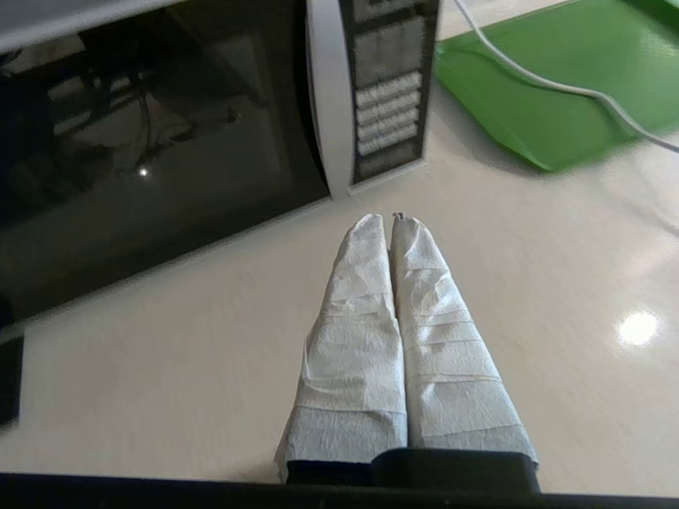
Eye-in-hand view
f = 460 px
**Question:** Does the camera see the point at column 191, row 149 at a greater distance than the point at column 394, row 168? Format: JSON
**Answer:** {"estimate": false}

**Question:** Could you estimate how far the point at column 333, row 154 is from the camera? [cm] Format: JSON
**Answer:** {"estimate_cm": 43.4}

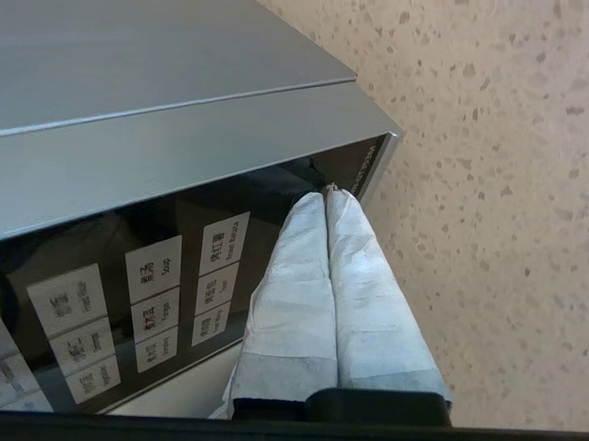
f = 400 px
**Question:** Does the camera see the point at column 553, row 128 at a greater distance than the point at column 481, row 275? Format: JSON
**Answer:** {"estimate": false}

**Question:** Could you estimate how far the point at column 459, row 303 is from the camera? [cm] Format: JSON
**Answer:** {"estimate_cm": 21.7}

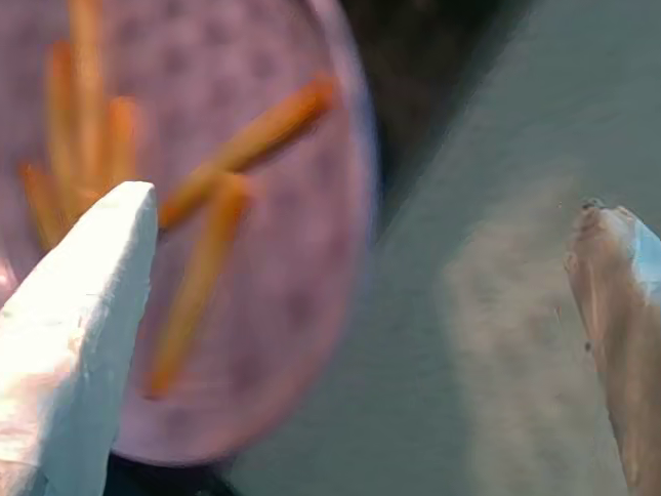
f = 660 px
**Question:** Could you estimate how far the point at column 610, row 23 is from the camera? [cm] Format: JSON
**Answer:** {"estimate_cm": 19.7}

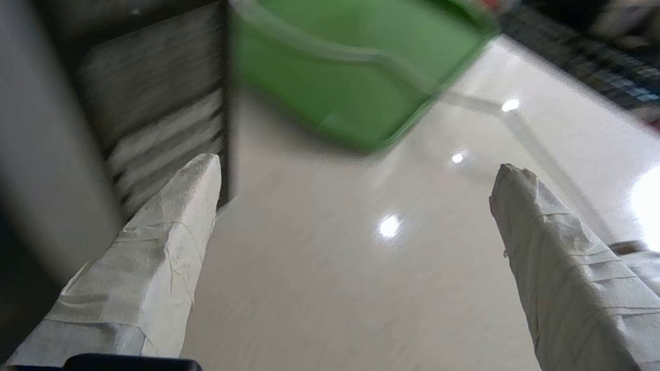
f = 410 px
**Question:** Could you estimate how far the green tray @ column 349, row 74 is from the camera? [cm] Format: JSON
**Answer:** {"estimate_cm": 51.0}

